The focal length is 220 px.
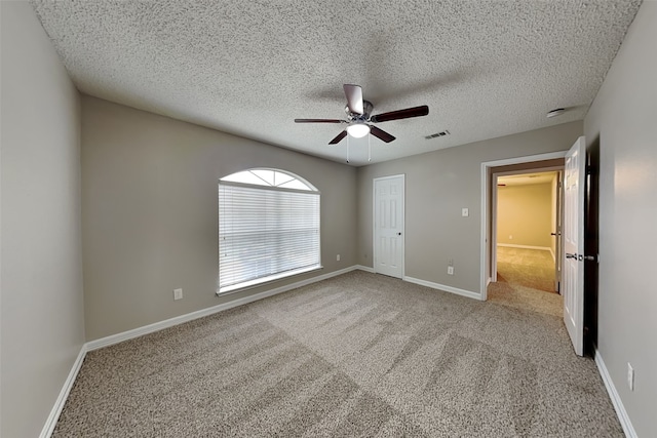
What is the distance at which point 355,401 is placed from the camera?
152 cm

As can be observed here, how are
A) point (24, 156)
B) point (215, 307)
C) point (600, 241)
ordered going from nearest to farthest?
point (24, 156) → point (600, 241) → point (215, 307)

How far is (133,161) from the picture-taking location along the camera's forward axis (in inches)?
89.6

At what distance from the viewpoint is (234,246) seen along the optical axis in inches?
122

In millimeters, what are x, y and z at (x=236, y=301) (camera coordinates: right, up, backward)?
(-1251, -1118, -3055)

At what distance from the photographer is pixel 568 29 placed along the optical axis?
132 cm

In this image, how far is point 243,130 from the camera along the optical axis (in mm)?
2873

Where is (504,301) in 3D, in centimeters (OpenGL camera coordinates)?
(252, -118, -321)

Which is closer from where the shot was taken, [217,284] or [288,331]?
[288,331]

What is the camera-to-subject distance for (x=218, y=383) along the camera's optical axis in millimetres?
1688

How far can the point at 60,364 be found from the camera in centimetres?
149

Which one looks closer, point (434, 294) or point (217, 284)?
point (217, 284)

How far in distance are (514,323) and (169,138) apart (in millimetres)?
4408

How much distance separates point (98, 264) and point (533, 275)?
671 cm

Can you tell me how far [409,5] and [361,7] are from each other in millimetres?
249

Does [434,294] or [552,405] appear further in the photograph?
[434,294]

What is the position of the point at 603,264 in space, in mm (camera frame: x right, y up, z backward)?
(2226, -366, -1819)

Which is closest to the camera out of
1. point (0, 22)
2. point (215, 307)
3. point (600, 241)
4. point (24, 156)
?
point (0, 22)

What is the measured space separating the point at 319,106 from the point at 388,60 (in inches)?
32.7

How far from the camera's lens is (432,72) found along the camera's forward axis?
68.4 inches

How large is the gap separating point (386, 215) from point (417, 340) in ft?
8.61

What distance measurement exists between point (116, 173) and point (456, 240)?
4.41m

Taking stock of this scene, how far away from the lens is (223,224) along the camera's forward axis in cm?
299
